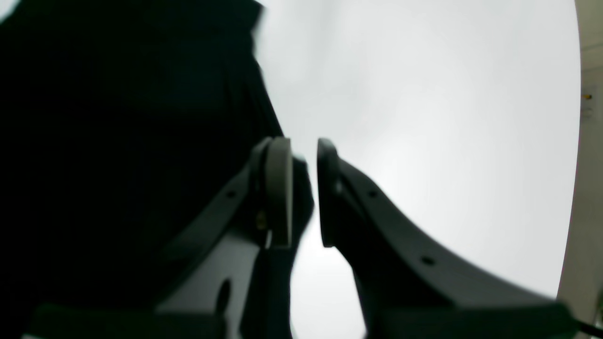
Operator: Determine whether pixel 487,195 is positioned at a distance of less than 24 inches from the camera.
Robot: Yes
Operator: Determine whether pixel 170,100 is positioned at a distance of less than 16 inches from the camera.
Robot: Yes
Operator: Determine whether pixel 452,81 is positioned at a distance of less than 5 inches from the camera.
Robot: No
Operator: Determine whether pixel 539,126 is positioned at a distance of less than 24 inches from the camera.
Robot: Yes
Operator: Determine whether pixel 497,98 is positioned at a distance of less than 30 inches from the camera.
Robot: Yes
Operator: Determine whether pixel 387,79 is positioned at a distance of less than 20 inches from the camera.
Robot: Yes
